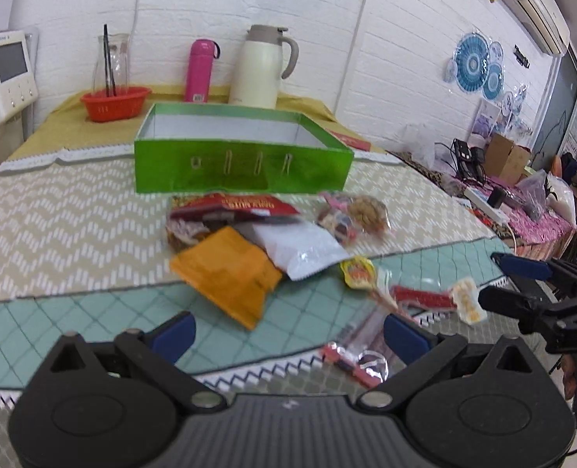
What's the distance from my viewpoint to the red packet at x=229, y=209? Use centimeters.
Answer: About 26.7 cm from the camera.
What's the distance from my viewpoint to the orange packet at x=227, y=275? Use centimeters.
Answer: About 18.5 cm from the camera.
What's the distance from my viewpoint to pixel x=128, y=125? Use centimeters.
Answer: About 52.1 cm from the camera.
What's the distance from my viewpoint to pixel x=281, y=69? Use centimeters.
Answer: About 67.8 cm from the camera.
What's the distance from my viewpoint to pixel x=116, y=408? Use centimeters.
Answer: About 4.7 cm from the camera.
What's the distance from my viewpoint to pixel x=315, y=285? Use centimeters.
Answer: About 25.4 cm from the camera.
